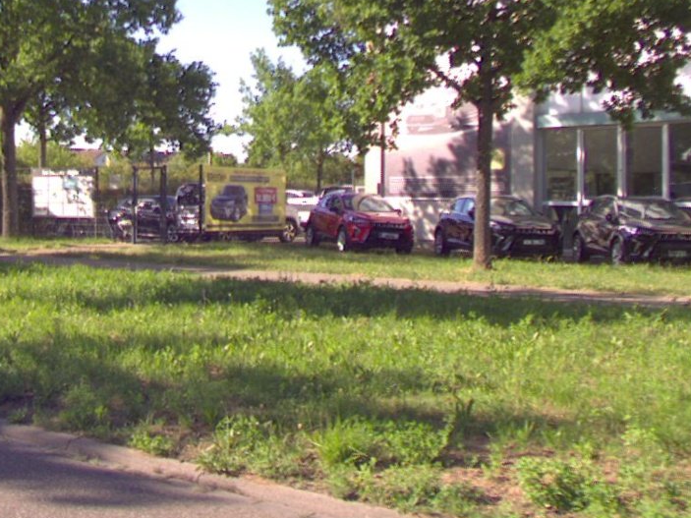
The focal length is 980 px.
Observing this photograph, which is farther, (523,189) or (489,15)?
(523,189)

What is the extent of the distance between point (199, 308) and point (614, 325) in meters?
4.68

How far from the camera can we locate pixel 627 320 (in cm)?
1210

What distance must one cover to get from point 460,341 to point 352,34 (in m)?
9.44

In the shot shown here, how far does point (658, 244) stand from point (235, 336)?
1371 centimetres

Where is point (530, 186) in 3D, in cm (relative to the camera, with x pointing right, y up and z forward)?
(472, 195, 2803)

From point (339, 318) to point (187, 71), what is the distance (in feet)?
44.2

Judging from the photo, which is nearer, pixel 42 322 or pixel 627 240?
pixel 42 322

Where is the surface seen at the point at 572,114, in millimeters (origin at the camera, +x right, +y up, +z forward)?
(5697, 3695, 27427)

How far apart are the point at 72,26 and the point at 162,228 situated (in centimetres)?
659

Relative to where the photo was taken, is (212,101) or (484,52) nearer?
(484,52)

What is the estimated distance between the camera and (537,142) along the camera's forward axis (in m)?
27.9

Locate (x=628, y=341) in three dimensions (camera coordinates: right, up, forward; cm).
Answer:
(258, -73, 1037)

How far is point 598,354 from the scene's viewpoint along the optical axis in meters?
9.69

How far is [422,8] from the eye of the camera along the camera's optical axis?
16.9 meters

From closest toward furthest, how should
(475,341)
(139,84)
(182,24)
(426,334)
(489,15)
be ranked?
(475,341) < (426,334) < (489,15) < (139,84) < (182,24)

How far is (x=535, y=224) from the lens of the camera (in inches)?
954

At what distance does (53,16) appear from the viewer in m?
20.8

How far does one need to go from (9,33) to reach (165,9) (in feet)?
14.2

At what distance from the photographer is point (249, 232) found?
27818 mm

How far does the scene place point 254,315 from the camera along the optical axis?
39.4 feet

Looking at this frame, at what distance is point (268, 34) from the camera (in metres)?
19.0

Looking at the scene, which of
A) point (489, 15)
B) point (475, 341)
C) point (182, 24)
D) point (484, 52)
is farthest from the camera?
point (182, 24)
